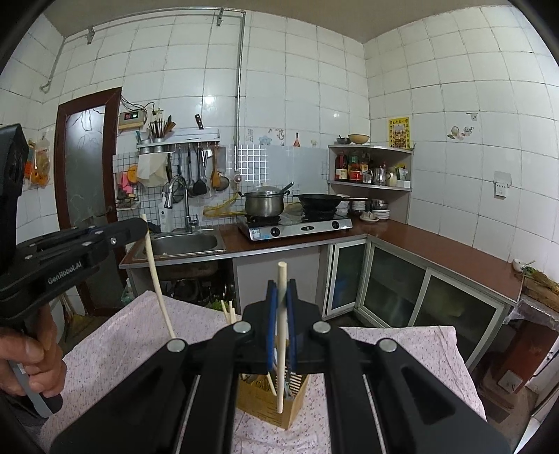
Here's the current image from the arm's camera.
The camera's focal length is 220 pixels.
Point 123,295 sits 1147mm from the camera.
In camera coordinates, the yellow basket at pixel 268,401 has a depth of 253mm.
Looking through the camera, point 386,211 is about 1766mm away.
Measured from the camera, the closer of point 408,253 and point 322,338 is point 322,338.
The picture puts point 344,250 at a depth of 1375mm.
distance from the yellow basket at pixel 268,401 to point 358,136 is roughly 1747mm
